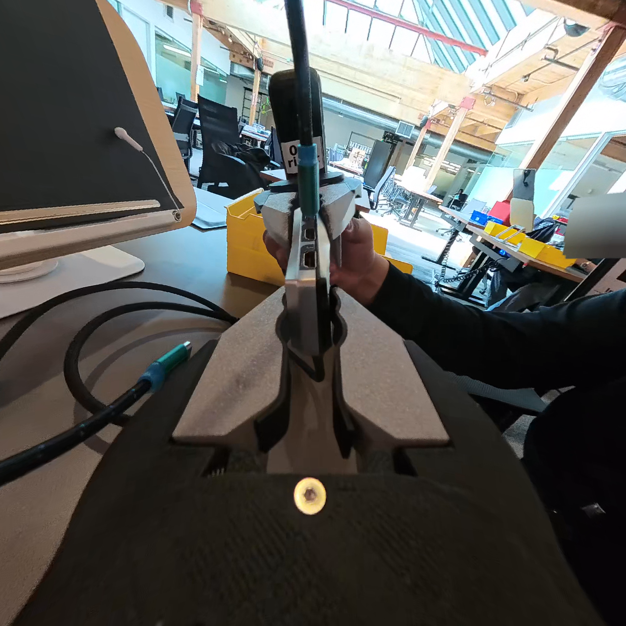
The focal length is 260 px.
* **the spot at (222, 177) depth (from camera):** 1.99 m
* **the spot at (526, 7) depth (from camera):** 3.81 m
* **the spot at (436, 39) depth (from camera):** 4.69 m
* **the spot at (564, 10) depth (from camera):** 2.83 m
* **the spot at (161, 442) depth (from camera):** 0.06 m
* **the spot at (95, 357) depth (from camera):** 0.23 m
